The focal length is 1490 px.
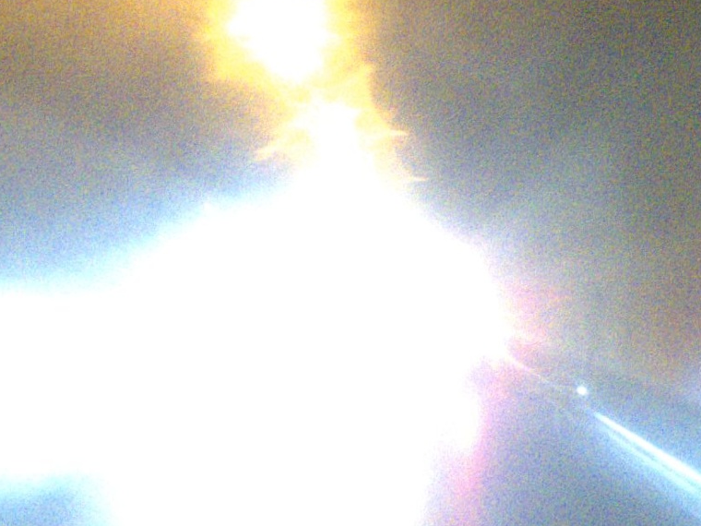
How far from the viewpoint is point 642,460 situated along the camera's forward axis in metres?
14.1

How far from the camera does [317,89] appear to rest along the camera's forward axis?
83.0 ft

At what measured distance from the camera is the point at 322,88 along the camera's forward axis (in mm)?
25289

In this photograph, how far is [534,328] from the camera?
26.3 meters

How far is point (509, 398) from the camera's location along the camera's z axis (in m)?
26.2

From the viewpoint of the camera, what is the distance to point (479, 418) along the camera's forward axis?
2629cm
